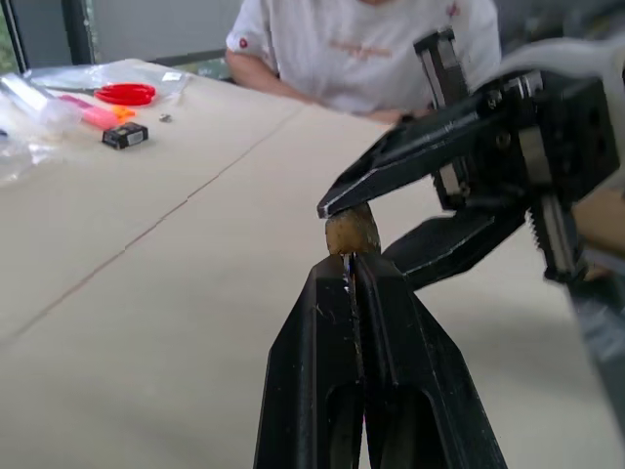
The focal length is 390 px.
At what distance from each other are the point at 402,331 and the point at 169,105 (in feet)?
1.767

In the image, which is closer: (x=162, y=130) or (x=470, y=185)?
(x=470, y=185)

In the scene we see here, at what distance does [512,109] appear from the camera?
0.123 metres

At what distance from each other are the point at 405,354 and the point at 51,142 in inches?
17.15

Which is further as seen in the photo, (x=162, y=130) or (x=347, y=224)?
(x=162, y=130)

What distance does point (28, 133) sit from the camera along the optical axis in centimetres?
37.5

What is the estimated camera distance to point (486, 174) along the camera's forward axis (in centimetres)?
13.4

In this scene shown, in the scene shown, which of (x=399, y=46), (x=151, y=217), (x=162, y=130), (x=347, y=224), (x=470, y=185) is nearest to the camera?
(x=347, y=224)

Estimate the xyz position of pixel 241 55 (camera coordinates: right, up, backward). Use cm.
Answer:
(-14.6, 37.3, -78.9)

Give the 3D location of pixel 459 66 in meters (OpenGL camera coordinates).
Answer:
(0.054, 0.062, -0.140)

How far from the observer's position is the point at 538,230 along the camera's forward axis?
12.6 centimetres

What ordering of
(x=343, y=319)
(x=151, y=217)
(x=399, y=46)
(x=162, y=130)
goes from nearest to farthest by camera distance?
(x=343, y=319)
(x=151, y=217)
(x=162, y=130)
(x=399, y=46)

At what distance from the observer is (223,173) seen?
0.400 metres

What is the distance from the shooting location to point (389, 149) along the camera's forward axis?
0.112 meters

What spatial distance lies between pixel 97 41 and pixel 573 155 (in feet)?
2.755

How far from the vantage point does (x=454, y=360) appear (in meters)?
0.063

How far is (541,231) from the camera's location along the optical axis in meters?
0.126

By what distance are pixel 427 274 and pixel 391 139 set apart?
0.136ft

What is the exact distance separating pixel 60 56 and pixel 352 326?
2.706 feet

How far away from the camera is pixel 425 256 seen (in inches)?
4.64

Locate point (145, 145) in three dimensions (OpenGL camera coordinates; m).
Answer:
(-0.184, 0.100, -0.422)

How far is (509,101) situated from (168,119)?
44.7cm

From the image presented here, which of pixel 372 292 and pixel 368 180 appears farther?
pixel 368 180
